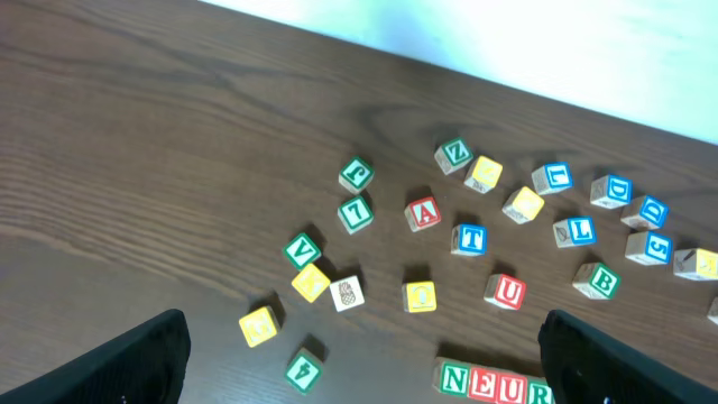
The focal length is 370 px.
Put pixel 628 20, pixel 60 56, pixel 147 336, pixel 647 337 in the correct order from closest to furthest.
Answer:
pixel 147 336 < pixel 628 20 < pixel 647 337 < pixel 60 56

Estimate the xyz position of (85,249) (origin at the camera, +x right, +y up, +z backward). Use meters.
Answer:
(-0.306, -0.053, -0.401)

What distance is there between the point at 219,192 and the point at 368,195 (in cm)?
17.6

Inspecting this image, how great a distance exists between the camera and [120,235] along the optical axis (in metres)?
0.407

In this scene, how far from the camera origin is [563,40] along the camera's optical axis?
0.402m

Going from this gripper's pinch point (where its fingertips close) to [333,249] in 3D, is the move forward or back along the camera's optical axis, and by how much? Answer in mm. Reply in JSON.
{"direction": "forward", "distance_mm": 326}

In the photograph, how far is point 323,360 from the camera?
1.286ft

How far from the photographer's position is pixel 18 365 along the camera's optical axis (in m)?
0.368

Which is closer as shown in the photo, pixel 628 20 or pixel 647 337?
pixel 628 20

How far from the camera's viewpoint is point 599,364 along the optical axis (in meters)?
0.073

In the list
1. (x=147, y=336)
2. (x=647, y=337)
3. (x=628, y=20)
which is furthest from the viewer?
(x=647, y=337)

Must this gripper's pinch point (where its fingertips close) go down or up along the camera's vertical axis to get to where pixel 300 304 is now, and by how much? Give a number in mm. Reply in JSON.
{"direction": "down", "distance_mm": 80}

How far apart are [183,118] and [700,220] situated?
67.0cm

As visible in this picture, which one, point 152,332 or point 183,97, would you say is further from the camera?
point 183,97

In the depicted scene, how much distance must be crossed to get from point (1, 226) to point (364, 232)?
1.320ft

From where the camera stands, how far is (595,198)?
1.484 feet

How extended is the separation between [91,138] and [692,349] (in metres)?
0.756

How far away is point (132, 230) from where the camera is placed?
1.344ft

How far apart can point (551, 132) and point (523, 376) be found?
0.997ft

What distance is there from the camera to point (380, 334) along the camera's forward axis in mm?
403

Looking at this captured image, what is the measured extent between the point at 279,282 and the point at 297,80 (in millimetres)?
255

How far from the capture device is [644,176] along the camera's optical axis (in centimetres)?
47.6

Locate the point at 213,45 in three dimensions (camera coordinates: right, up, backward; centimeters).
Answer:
(-19.4, 20.5, -47.4)

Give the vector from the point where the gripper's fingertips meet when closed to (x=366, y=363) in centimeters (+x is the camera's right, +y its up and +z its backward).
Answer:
(0.6, -14.1, -30.0)

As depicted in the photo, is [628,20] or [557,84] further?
[557,84]

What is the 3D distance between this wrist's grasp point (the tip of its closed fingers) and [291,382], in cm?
30.7

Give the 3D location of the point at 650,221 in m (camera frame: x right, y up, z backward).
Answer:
(0.342, -0.023, -0.428)
